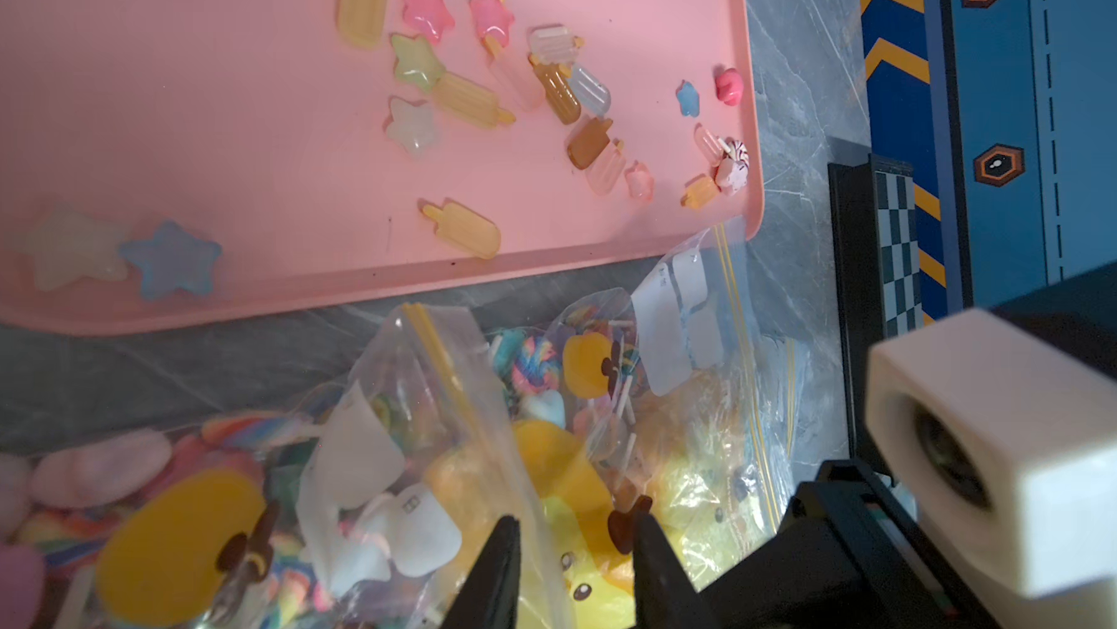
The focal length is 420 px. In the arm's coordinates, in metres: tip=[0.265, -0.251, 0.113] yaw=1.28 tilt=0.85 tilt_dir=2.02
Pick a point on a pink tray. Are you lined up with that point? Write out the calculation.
Pink tray: at (187, 99)
Going straight down, the gripper lands at: (426, 448)
Error right in the image ≈ -0.074 m
Error up in the image ≈ 0.109 m
Image right, in the arm's axes = (cos(yaw), sin(yaw)) = (cos(1.28), sin(1.28)) = (0.287, 0.958)
Image up, in the arm's axes = (-sin(yaw), cos(yaw)) = (-0.958, 0.287)
Move = error right × image right + error up × image up = -0.074 × (0.287, 0.958) + 0.109 × (-0.958, 0.287) = (-0.126, -0.040) m
Target = tip + move = (0.265, -0.251) + (-0.126, -0.040) = (0.139, -0.291) m
Length of the move = √((-0.126)² + (-0.040)²) = 0.132 m
Lined up (within 0.02 m)? 0.132 ≥ 0.02, so no
